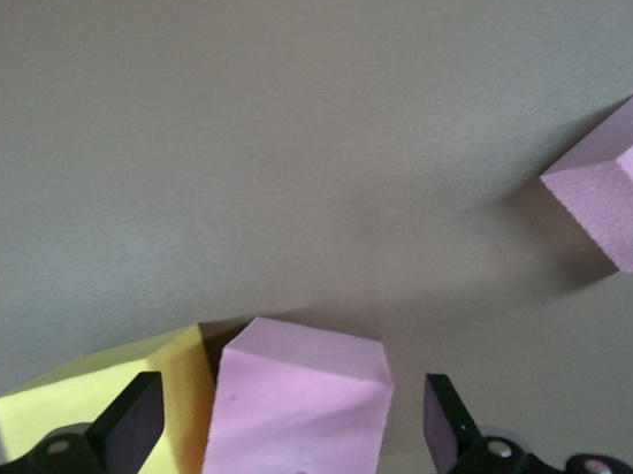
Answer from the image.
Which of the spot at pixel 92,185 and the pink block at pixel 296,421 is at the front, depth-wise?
The pink block at pixel 296,421.
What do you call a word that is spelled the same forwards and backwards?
A palindrome
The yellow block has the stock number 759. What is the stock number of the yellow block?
The yellow block's stock number is 759.
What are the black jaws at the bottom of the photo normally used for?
Grasping and picking things up
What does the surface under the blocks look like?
A plain, smooth grey surface
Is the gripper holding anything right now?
No, its jaws are open and it isn't holding anything.
